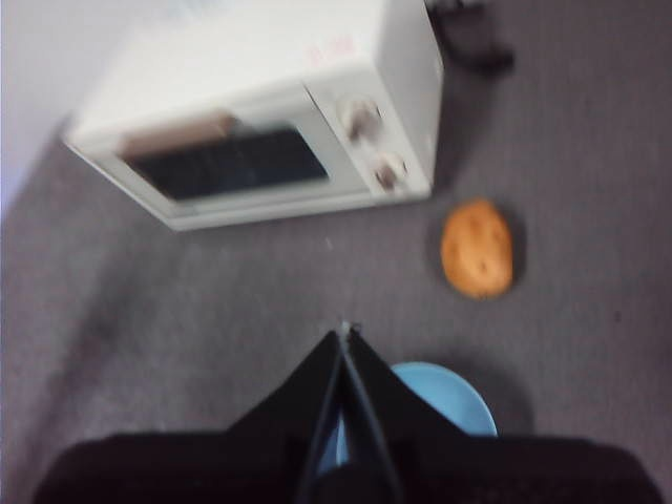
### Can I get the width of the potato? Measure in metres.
About 0.06 metres.

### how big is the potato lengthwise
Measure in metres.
About 0.09 metres, I think.

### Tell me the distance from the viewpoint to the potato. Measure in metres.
That's 0.41 metres.

